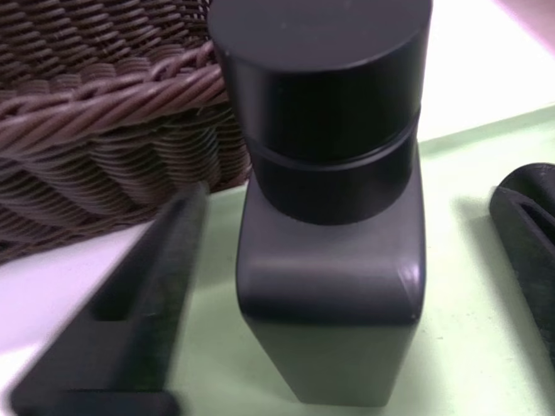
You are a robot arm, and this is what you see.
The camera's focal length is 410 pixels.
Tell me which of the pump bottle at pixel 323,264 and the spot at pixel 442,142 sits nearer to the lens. the pump bottle at pixel 323,264
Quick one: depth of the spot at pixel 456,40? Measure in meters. 0.273 m
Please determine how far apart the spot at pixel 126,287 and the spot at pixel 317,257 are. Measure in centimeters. 4.3 cm
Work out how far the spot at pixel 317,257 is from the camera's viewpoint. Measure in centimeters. 7.0 cm
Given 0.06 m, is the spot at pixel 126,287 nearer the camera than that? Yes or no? no
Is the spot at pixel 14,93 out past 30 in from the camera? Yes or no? no
